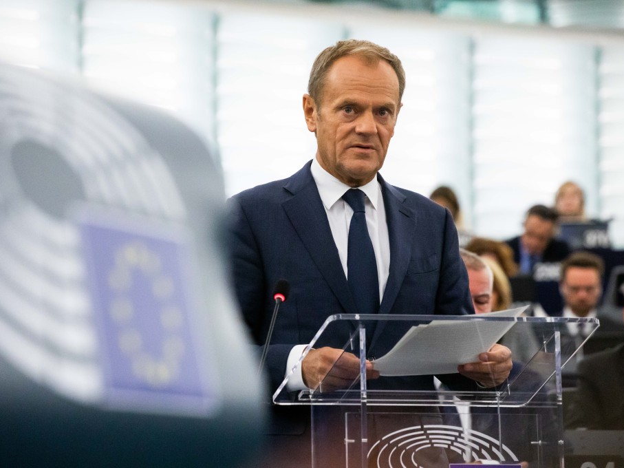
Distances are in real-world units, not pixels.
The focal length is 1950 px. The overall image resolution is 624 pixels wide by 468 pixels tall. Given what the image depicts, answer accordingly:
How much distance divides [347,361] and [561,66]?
816 inches

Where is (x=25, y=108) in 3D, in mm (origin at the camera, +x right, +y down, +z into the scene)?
(-140, -61, 950)

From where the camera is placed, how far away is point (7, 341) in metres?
0.86

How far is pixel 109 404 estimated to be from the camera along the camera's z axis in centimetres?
89

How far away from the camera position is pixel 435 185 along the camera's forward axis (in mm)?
21816

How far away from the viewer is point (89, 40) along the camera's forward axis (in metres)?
19.4

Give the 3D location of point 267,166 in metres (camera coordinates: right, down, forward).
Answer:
(-0.47, -0.71, 20.66)

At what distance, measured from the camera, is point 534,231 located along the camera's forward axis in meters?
14.0

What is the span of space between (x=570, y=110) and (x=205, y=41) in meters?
5.04

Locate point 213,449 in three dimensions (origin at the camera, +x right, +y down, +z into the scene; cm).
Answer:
(-5, 11, 98)

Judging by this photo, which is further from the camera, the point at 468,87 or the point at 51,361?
the point at 468,87

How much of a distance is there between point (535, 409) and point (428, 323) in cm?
48

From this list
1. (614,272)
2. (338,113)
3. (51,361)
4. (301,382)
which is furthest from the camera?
(614,272)

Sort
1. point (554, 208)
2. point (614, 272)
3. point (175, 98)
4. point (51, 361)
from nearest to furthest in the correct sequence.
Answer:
point (51, 361)
point (614, 272)
point (554, 208)
point (175, 98)

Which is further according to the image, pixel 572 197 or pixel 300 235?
pixel 572 197

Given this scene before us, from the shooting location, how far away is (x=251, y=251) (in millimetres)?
3933

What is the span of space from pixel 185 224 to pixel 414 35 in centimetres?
2176

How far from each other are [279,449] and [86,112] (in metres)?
2.53

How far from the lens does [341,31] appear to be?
872 inches

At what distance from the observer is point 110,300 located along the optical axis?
0.93 meters

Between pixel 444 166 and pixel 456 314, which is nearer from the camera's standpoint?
pixel 456 314

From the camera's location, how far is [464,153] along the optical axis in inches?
884

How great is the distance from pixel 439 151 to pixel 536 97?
1660 millimetres
